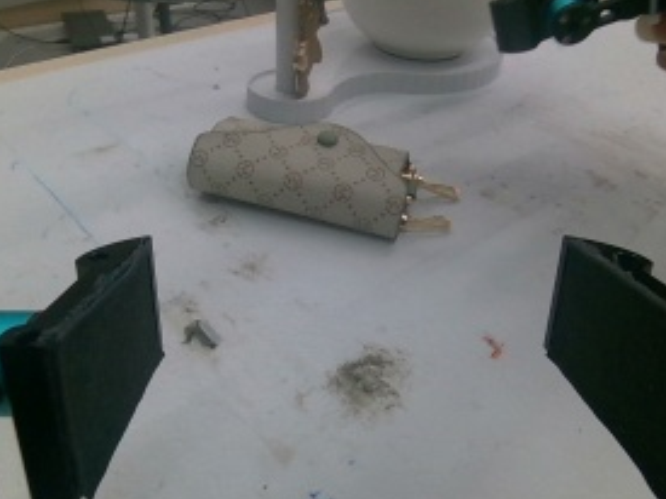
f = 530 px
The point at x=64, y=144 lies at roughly thirty-one centimetres from the camera.
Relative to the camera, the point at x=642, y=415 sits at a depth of eight centimetres.
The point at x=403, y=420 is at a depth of eighteen centimetres.
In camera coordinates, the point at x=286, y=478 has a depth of sixteen centimetres.
